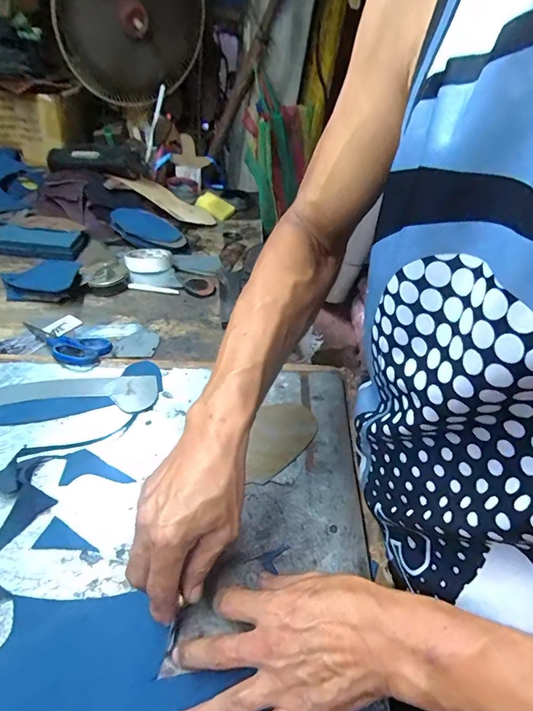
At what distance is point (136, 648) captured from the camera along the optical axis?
0.315m

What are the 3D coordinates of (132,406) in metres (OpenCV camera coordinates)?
(-0.158, 0.061, 0.486)

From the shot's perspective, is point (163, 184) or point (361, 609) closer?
point (361, 609)

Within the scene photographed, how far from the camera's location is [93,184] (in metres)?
0.909

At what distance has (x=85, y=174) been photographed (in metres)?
0.912

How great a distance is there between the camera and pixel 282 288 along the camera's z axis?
1.196ft

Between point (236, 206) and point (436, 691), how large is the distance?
0.989 metres

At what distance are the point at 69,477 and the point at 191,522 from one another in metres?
0.197

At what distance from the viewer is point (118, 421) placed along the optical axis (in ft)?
1.535

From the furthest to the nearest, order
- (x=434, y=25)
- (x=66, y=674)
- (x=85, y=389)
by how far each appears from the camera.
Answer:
(x=85, y=389) > (x=66, y=674) > (x=434, y=25)

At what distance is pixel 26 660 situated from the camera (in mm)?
305

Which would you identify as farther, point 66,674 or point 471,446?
point 66,674

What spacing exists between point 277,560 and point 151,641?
0.390ft

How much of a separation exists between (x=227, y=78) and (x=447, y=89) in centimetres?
156.1

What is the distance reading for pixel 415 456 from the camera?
0.299 m

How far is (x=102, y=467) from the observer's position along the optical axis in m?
0.427

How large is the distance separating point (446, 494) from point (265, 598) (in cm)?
14.3

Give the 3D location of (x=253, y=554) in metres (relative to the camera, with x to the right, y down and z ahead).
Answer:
(-0.012, 0.180, 0.371)

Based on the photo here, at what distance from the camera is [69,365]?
52.9 centimetres

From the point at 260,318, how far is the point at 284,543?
0.208 meters

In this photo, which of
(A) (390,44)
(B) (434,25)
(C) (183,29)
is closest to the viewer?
(B) (434,25)

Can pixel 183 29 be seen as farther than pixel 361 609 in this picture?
Yes

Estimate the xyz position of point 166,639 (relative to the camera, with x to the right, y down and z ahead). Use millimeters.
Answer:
(-78, 220, 318)
